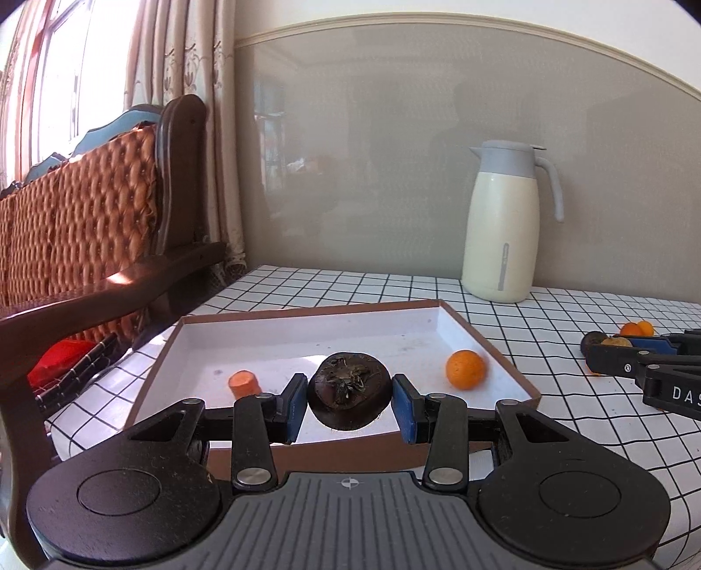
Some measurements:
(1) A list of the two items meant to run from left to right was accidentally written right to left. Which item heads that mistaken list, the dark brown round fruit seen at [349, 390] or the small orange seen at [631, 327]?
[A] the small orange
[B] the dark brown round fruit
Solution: A
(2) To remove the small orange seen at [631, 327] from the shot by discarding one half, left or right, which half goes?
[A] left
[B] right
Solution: B
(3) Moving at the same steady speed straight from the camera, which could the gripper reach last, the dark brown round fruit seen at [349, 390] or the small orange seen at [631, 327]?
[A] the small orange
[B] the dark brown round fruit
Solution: A
